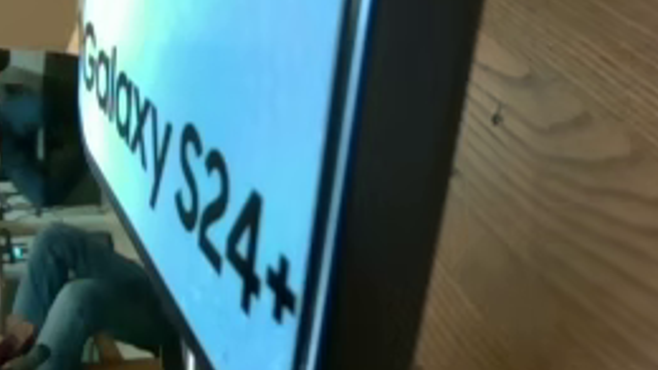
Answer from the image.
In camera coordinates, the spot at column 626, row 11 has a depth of 347 mm.
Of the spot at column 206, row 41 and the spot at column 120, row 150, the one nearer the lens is the spot at column 206, row 41.
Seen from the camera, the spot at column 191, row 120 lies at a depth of 67 mm.
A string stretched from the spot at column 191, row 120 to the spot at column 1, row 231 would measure 2807 mm.
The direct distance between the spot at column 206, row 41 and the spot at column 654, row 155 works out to 306 mm.
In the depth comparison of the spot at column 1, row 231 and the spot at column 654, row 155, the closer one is the spot at column 654, row 155.
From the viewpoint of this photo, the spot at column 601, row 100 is 360 mm away.
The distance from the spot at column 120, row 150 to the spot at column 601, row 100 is 304 mm.
